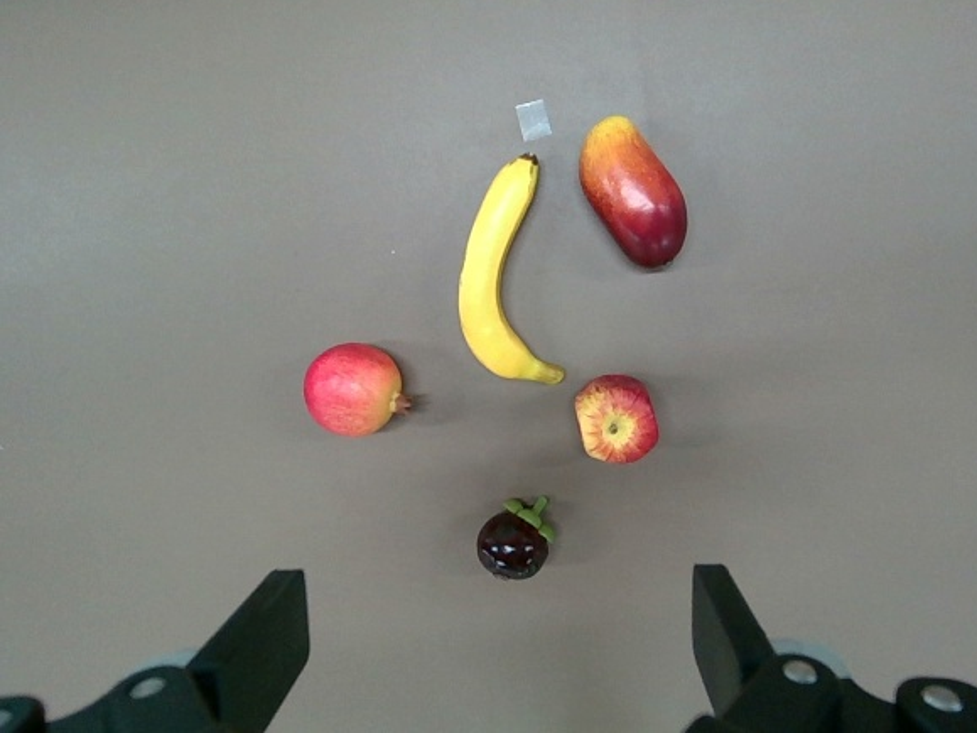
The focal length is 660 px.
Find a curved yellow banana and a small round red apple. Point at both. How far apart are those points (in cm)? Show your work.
Curved yellow banana: at (493, 340), depth ~ 53.8 cm
Small round red apple: at (613, 404), depth ~ 51.2 cm
Difference in the image plane ~ 10.8 cm
Depth difference = 53.8 - 51.2 = 2.6 cm
Distance = sqrt(difference in the image plane**2 + depth difference**2) = sqrt(10.8**2 + 2.6**2) = 11.1 cm
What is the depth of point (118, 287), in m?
0.58
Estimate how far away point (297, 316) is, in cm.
57.6
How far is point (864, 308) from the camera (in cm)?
54.6
